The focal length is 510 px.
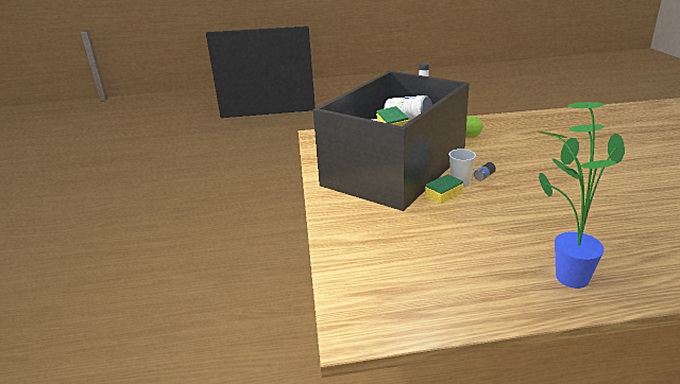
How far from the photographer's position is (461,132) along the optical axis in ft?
4.75

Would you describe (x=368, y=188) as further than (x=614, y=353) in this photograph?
No

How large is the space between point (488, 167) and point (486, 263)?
38.7cm

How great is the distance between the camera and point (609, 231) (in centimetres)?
112.5

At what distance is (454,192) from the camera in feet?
4.21

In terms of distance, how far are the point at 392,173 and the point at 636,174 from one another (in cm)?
69.5

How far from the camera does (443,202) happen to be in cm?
127.0

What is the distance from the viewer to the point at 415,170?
1251mm

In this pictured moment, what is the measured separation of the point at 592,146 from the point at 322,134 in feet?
2.15

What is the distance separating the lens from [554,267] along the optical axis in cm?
103.0

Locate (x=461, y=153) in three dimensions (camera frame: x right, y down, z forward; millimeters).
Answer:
(327, -104, 1348)

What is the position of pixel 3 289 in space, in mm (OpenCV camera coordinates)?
(-1335, 384, 2138)

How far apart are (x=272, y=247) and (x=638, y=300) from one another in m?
1.58

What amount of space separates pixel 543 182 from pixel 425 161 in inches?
15.01

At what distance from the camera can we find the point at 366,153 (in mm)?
1239

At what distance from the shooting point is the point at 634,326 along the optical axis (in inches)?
35.47

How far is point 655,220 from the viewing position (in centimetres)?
115.4

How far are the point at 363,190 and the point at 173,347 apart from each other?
0.96 metres

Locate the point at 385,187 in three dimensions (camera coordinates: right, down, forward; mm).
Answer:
(112, -12, 1251)
